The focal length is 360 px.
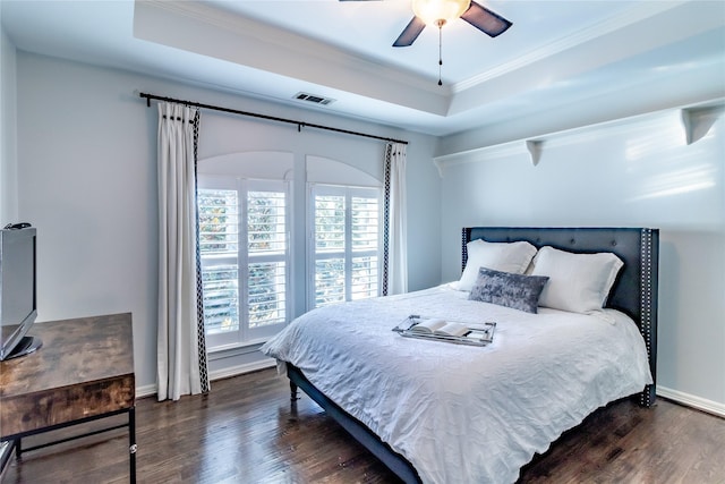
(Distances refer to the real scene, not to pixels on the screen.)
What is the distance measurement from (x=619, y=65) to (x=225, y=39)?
2776 mm

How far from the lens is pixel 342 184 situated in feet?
12.4

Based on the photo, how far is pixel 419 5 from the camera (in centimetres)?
184

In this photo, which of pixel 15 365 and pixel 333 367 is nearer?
pixel 15 365

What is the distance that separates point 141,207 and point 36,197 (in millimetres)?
606

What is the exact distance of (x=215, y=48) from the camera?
2449mm

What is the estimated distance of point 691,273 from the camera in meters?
2.63

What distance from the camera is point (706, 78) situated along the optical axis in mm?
2533

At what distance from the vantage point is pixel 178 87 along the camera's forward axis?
289 centimetres

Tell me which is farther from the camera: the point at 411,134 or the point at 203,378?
the point at 411,134

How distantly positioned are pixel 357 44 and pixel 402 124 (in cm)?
136

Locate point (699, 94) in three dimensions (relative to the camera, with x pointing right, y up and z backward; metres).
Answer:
(2.42, 1.06, -2.56)

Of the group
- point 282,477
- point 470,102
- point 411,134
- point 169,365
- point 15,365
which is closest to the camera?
point 15,365

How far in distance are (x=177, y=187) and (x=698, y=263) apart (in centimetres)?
396

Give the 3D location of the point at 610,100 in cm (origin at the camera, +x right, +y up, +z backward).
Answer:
(212, 121, -305)

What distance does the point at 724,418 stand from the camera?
2.46m

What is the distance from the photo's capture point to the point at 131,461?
1457mm

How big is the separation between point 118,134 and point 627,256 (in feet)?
13.1

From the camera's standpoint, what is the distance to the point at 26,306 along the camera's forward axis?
175 centimetres

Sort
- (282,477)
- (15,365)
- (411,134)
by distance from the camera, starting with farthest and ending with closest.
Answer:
1. (411,134)
2. (282,477)
3. (15,365)

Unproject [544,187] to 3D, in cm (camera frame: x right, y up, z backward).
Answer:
(181, 54, -355)

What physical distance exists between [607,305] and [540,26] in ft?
7.07

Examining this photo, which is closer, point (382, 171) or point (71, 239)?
point (71, 239)
